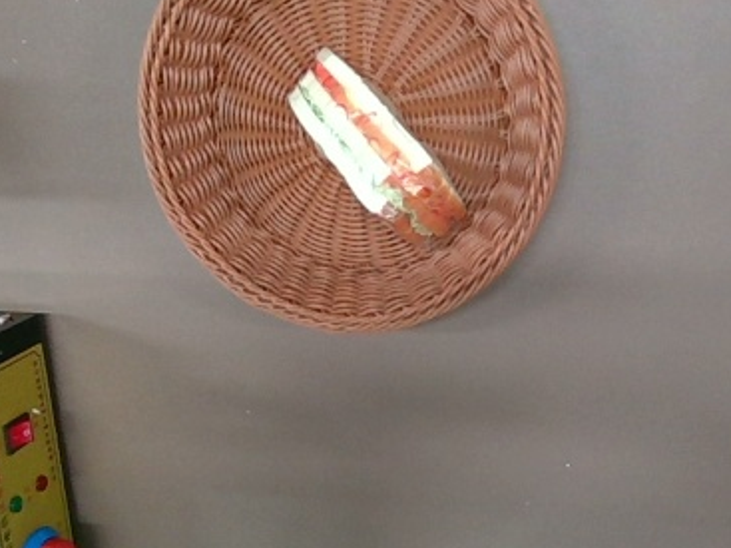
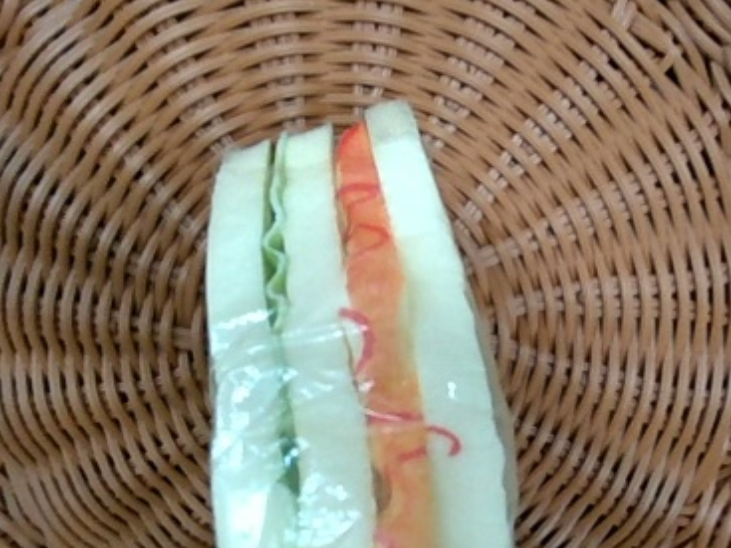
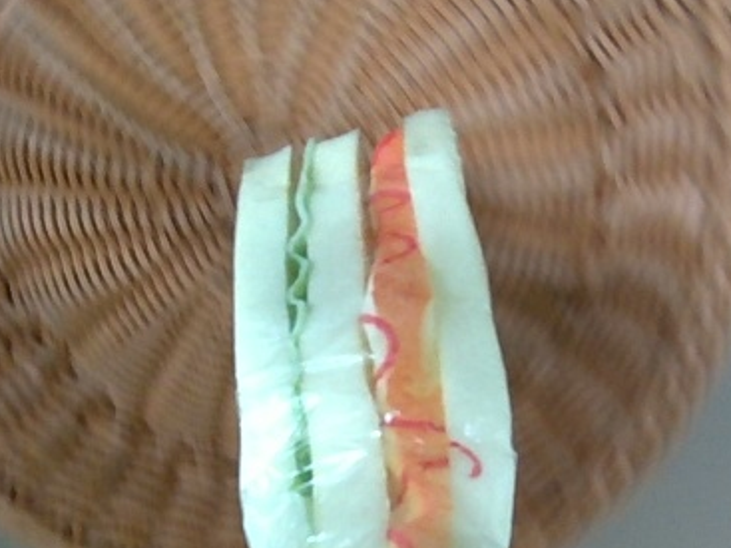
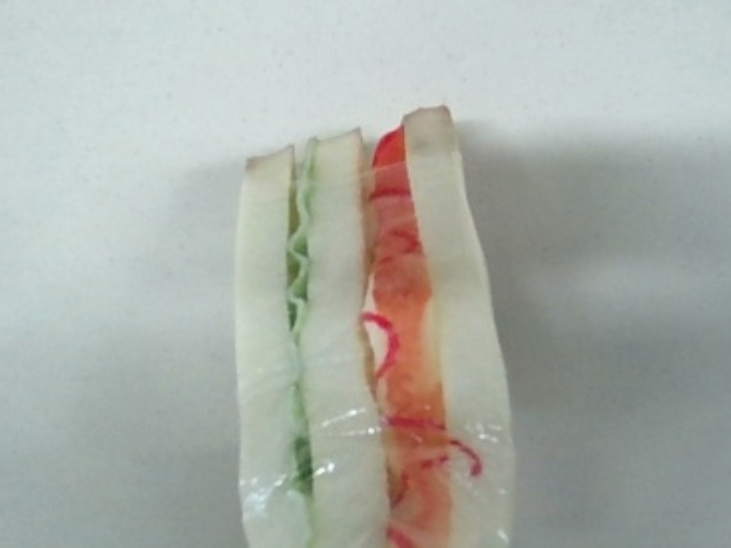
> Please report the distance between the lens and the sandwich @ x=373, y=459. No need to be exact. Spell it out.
twelve centimetres
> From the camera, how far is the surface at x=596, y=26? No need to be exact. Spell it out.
nineteen centimetres
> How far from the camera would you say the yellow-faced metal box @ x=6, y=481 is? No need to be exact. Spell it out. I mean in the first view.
sixty-two centimetres
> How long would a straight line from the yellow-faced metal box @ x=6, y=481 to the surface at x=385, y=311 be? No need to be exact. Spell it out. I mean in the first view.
thirty-three centimetres
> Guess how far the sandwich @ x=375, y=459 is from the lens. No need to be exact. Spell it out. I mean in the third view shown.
thirteen centimetres
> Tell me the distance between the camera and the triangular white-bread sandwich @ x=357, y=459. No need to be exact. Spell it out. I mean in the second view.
thirteen centimetres
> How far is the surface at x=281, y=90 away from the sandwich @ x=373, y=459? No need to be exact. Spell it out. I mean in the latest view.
eleven centimetres
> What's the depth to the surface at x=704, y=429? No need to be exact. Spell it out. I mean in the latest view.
twenty-two centimetres
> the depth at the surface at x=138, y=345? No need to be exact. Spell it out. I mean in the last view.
twenty-three centimetres
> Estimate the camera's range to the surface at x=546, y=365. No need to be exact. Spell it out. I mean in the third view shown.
twenty-six centimetres
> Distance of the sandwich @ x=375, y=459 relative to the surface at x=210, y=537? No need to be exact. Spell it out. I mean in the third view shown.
seventeen centimetres
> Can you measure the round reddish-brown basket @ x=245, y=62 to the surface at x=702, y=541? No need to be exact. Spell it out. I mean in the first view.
fifty-three centimetres
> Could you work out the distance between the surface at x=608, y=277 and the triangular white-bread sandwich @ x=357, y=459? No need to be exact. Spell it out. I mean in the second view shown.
ten centimetres
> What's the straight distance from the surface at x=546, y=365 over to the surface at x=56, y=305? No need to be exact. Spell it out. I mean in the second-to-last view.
eighteen centimetres
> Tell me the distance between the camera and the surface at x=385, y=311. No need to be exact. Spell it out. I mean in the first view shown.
fifty-seven centimetres
